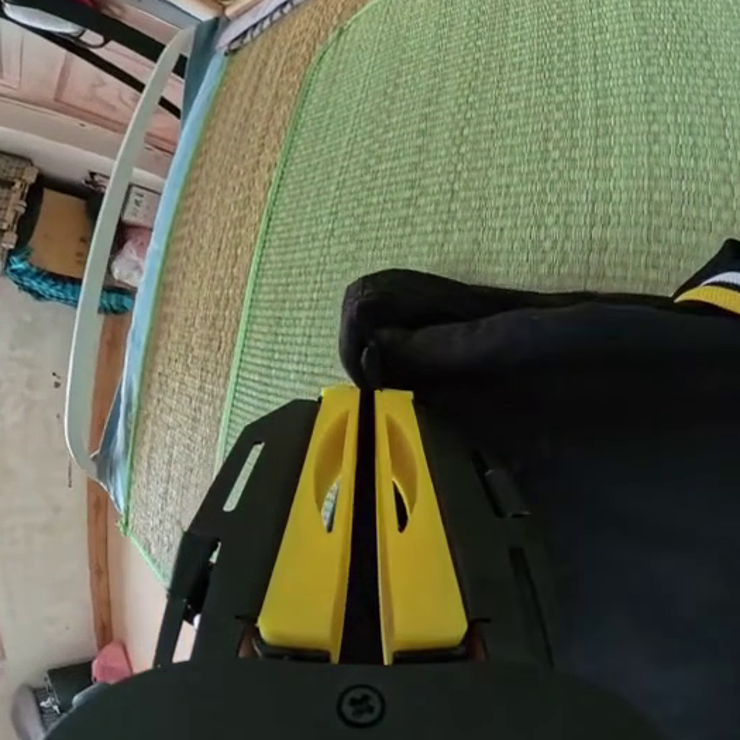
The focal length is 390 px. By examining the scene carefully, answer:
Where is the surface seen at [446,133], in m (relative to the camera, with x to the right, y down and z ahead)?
(0.047, -0.145, 0.217)

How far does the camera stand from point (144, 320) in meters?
0.484

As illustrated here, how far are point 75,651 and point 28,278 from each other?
268.1 centimetres

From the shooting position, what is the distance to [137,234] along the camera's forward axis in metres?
1.447

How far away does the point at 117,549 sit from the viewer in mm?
1973

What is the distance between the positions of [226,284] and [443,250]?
0.230m

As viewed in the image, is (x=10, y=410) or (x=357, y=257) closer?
(x=357, y=257)

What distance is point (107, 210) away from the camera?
1.583 ft

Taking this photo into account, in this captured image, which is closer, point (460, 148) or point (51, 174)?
point (460, 148)

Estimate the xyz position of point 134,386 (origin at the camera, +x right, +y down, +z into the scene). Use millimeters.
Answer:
(-318, 18, 476)

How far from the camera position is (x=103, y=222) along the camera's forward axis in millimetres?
482

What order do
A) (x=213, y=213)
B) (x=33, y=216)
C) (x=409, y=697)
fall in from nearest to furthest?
(x=409, y=697)
(x=213, y=213)
(x=33, y=216)

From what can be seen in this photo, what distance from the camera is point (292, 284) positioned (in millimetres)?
289

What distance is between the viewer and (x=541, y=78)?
7.02 inches

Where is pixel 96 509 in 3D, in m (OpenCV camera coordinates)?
(-1.746, 0.859, 2.041)

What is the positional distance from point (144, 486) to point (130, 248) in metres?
1.401

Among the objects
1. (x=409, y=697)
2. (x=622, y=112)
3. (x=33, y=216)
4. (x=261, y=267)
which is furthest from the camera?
(x=33, y=216)

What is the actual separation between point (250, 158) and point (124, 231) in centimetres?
144.7

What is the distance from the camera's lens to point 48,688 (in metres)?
1.563

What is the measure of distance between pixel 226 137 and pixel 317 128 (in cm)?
19.3

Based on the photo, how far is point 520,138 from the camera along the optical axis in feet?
0.607

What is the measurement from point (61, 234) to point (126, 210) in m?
0.307

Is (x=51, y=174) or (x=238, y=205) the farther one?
(x=51, y=174)
